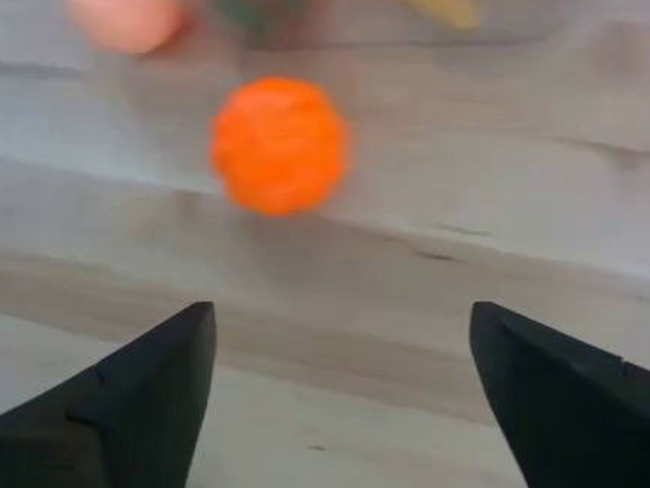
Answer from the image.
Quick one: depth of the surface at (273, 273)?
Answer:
210 millimeters.
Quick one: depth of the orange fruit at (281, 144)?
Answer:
171 millimeters.
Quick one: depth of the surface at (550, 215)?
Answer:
187 millimeters.
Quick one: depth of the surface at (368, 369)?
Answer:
203 millimeters.
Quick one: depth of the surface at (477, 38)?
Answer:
189 millimeters.
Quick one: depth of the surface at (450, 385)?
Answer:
197 millimeters.
